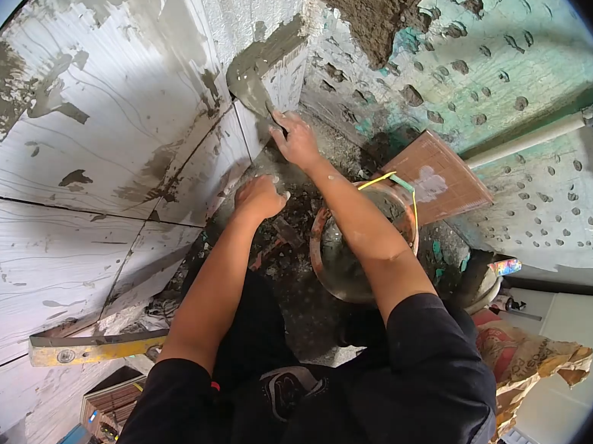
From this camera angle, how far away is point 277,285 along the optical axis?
0.71 meters

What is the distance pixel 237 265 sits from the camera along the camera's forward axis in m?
0.34

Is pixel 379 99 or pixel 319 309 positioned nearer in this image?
pixel 379 99

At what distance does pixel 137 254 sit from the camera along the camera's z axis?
0.37m

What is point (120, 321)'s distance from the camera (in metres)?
0.49

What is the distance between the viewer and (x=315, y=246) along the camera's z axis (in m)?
0.53

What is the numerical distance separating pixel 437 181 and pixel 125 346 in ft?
2.55

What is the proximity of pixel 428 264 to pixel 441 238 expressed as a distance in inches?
4.40

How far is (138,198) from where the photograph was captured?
28.3 centimetres

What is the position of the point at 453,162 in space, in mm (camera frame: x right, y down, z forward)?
(356, -134, 433)

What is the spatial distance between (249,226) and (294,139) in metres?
0.18

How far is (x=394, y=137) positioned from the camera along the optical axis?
58.0 centimetres

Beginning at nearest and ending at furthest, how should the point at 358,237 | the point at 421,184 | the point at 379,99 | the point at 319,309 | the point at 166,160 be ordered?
1. the point at 166,160
2. the point at 358,237
3. the point at 379,99
4. the point at 421,184
5. the point at 319,309

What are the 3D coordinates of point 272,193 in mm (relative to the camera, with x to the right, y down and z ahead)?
(-42, -49, 401)

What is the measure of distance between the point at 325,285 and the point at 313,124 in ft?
1.75

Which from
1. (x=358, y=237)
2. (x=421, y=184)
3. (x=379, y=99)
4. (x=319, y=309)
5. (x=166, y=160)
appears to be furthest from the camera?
(x=319, y=309)

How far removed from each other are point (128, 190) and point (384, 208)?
58.4 cm

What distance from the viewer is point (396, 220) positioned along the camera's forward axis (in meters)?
0.61

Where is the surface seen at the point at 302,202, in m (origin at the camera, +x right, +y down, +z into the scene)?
(0.019, -0.058, 0.716)

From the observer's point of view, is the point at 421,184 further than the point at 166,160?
Yes

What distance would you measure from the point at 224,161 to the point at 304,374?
466 mm

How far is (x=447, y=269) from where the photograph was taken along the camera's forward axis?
763 millimetres
